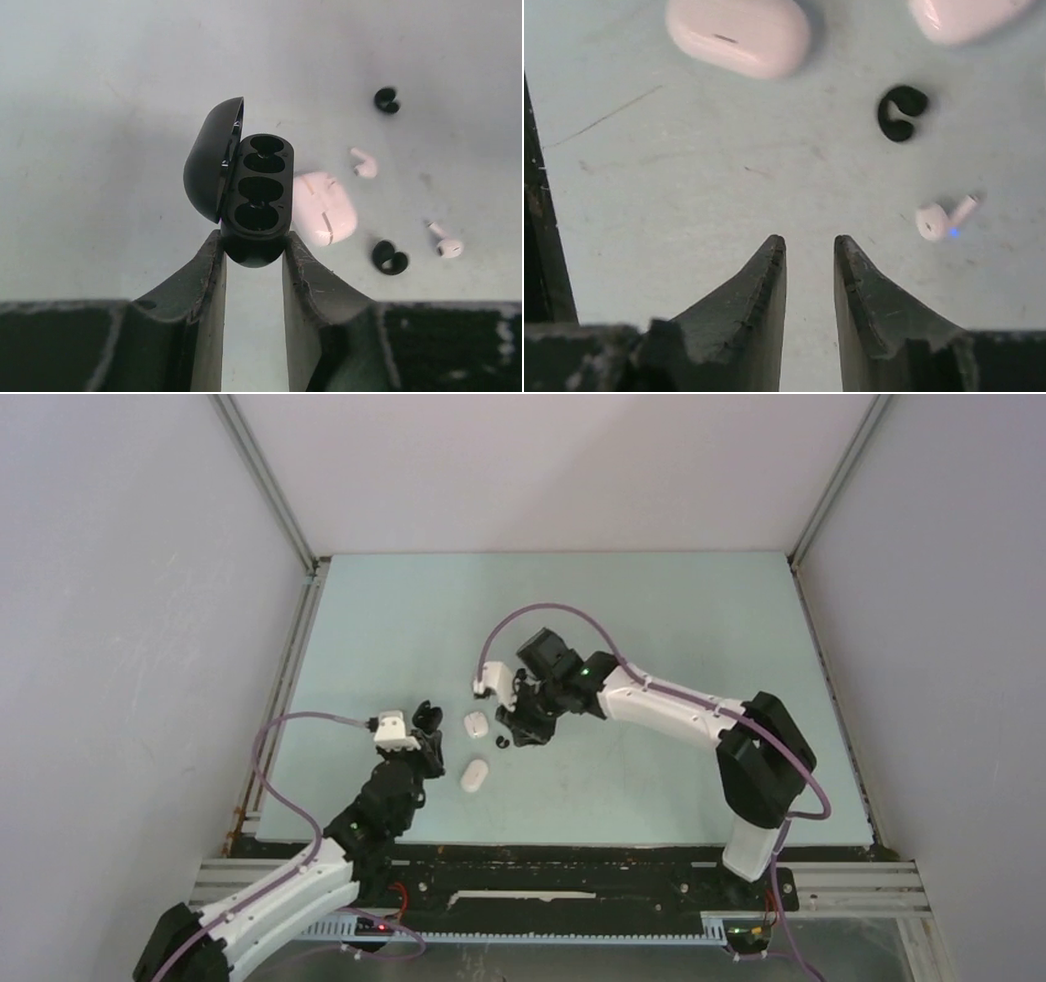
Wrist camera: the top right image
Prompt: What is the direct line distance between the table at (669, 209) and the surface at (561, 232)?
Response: 0.06 meters.

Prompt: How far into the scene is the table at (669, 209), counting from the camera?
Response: 0.26 meters.

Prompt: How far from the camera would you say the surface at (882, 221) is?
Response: 0.24 meters.

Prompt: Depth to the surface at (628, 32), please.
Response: 0.24 meters.

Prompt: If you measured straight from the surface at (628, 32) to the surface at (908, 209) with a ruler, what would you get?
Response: 0.17 meters.

